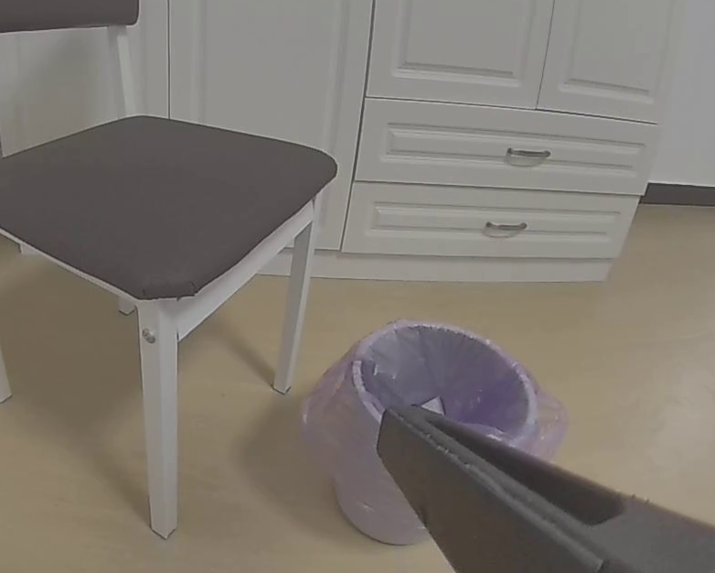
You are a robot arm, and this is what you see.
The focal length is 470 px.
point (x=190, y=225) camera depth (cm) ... 41.3
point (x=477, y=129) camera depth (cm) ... 103.3
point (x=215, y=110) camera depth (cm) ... 88.3
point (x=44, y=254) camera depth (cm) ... 37.2
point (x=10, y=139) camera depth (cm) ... 79.3
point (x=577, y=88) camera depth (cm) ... 104.2
